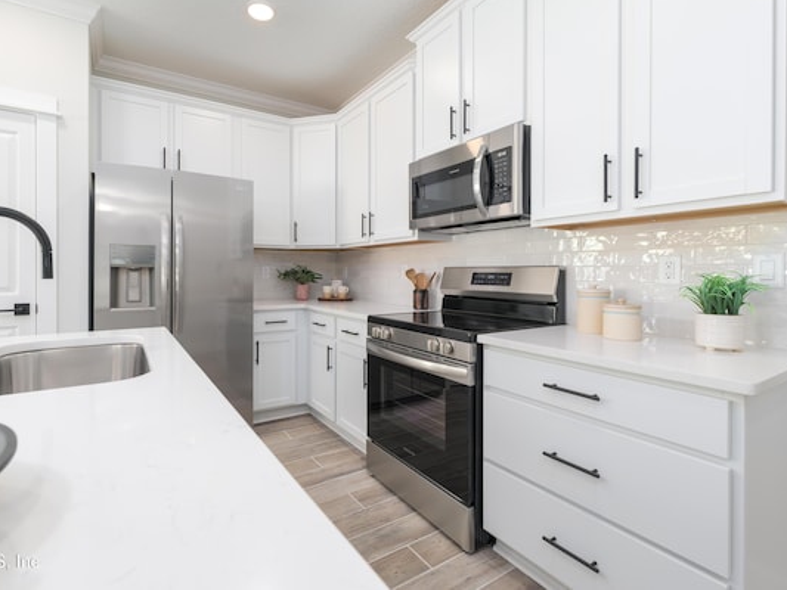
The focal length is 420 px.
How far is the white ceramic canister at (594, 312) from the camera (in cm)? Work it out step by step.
Edges: (593, 286), (593, 335)
Physical span ≈ 20.3 cm
Span in the image = 335 - 286 = 49 px
Depth = focal length · physical span / span in the image = 420 · 20.3 / 49 = 174.0 cm
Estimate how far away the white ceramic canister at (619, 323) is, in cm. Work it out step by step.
Edges: (622, 301), (622, 341)
Physical span ≈ 15.0 cm
Span in the image = 341 - 301 = 40 px
Depth = focal length · physical span / span in the image = 420 · 15.0 / 40 = 157.5 cm
